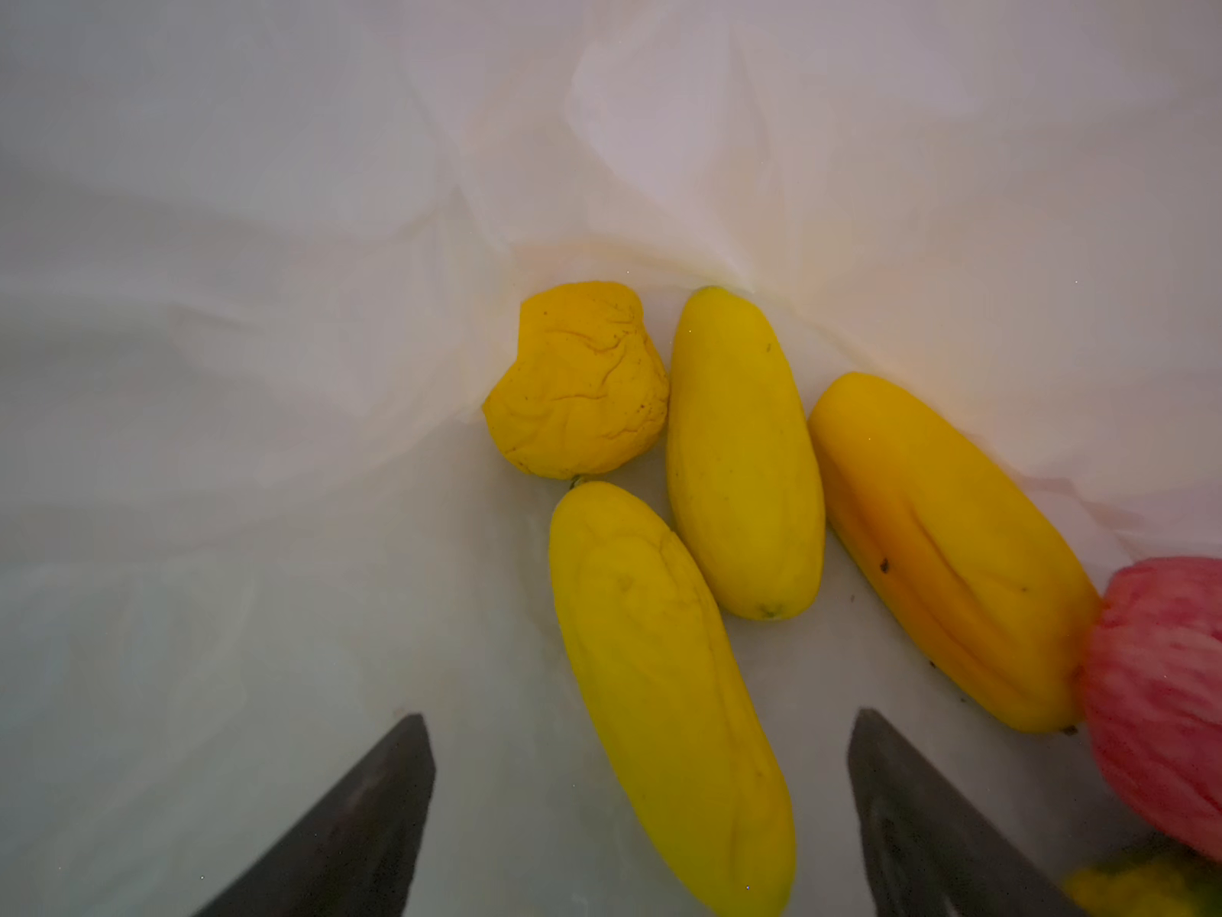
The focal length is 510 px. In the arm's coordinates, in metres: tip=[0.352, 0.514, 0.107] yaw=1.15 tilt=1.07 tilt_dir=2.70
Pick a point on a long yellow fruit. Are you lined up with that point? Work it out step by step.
Long yellow fruit: pixel (669, 683)
Going straight down, the gripper lands at: (627, 772)
Gap right in the image ≈ 0.011 m
Gap up in the image ≈ 0.019 m
Image right, in the arm's axes = (cos(yaw), sin(yaw)) = (cos(1.15), sin(1.15)) = (0.408, 0.913)
Image up, in the arm's axes = (-sin(yaw), cos(yaw)) = (-0.913, 0.408)
Move = gap right · image right + gap up · image up = 0.011 · (0.408, 0.913) + 0.019 · (-0.913, 0.408) = (-0.013, 0.018) m
Target = tip + move = (0.352, 0.514) + (-0.013, 0.018) = (0.339, 0.532) m
Distance to move = √((-0.013)² + 0.018²) = 0.022 m
Lined up (within 0.02 m)? 0.022 ≥ 0.02, so no
